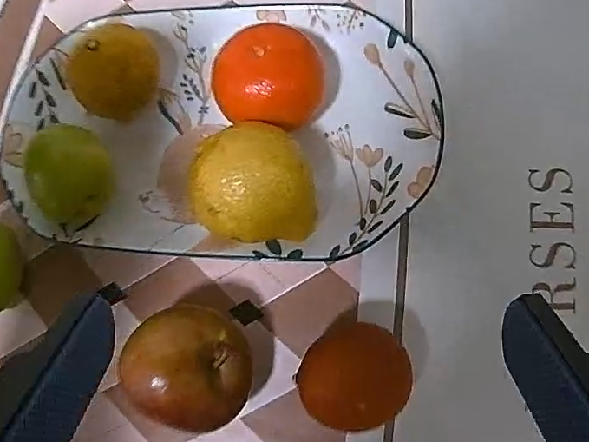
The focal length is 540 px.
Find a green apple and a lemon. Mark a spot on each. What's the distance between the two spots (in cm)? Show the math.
Green apple: at (68, 173), depth ≈ 27.5 cm
Lemon: at (254, 181), depth ≈ 25.0 cm
Difference across the image ≈ 10.7 cm
Depth difference = 27.5 - 25.0 = 2.5 cm
Distance = sqrt(difference across the image^2 + depth difference^2) = sqrt(10.7^2 + 2.5^2) = 11.0 cm
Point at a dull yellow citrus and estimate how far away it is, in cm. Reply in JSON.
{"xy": [113, 71], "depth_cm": 29.3}
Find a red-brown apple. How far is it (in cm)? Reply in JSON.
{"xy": [186, 366], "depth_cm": 22.7}
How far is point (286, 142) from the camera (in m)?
0.26
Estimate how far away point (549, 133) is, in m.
0.31
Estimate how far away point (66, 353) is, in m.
0.09
